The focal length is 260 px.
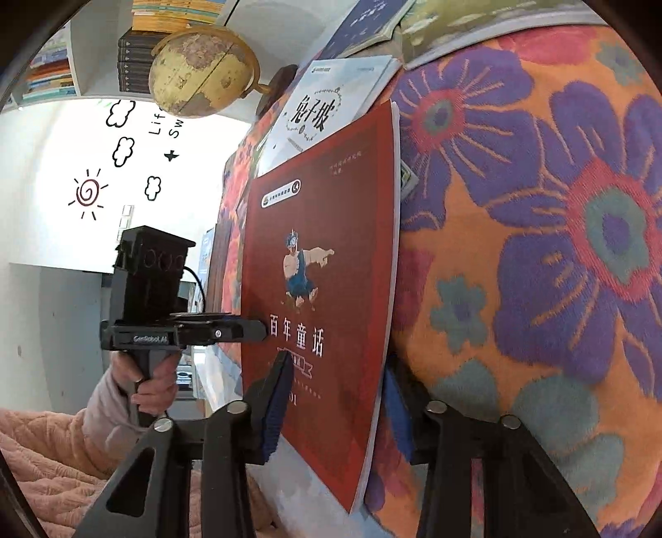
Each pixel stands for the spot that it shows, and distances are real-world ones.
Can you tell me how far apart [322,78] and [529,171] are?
0.21 meters

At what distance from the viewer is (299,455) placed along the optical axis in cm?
17.4

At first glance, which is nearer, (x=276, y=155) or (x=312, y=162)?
(x=312, y=162)

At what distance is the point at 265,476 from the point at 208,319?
0.19 m

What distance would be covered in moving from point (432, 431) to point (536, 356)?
4.1cm

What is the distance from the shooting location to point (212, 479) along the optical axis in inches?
1.78

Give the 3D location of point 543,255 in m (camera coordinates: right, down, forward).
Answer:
(0.068, -0.012, 0.062)

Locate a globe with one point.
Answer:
(203, 70)

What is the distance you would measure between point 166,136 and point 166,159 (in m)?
0.19

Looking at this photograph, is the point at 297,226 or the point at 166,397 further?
the point at 166,397

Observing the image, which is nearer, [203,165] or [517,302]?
[517,302]

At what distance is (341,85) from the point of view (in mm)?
152

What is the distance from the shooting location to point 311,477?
15.9cm

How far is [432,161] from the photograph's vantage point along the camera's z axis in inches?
3.94

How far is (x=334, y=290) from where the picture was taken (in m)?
0.14

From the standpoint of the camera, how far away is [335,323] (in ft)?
0.45

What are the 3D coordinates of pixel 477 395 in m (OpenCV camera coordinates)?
(0.052, 0.037, 0.077)

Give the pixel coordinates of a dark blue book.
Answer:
[368,25]

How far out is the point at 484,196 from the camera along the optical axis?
8.0cm
